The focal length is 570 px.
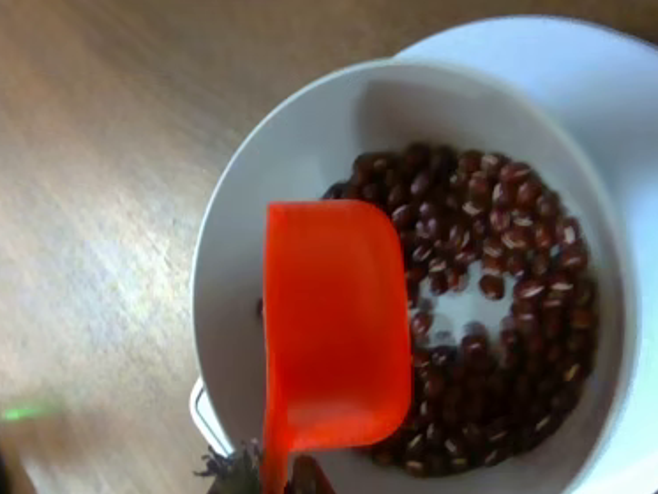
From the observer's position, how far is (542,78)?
0.536 feet

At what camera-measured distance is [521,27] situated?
0.172 m

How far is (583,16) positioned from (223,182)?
13.2 centimetres

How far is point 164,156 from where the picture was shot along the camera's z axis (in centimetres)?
31.6

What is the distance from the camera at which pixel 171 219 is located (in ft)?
1.016

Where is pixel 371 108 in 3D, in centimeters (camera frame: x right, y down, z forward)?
(1.2, -4.0, 17.1)

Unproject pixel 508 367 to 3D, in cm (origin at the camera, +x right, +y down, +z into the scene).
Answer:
(4.9, 3.3, 16.0)

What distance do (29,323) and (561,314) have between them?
370mm

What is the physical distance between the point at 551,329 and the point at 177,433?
0.218 m

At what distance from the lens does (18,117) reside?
0.413m

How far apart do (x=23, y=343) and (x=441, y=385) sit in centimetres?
34.7

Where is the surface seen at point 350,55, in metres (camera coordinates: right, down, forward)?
(0.009, -0.081, 0.250)

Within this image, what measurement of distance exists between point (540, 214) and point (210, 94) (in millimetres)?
196

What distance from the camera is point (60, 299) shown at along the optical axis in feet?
1.219

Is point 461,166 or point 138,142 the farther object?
point 138,142

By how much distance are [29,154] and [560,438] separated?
0.395 m

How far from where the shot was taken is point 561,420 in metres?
0.149

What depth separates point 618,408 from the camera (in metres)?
0.123

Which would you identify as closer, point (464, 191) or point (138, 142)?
point (464, 191)

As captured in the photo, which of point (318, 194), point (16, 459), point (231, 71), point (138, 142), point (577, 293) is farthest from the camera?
point (16, 459)

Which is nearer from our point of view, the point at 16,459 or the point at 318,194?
the point at 318,194

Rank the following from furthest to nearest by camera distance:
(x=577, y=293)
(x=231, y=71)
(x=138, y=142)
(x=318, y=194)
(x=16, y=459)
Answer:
(x=16, y=459)
(x=138, y=142)
(x=231, y=71)
(x=318, y=194)
(x=577, y=293)

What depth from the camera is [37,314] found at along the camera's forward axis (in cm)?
38.8
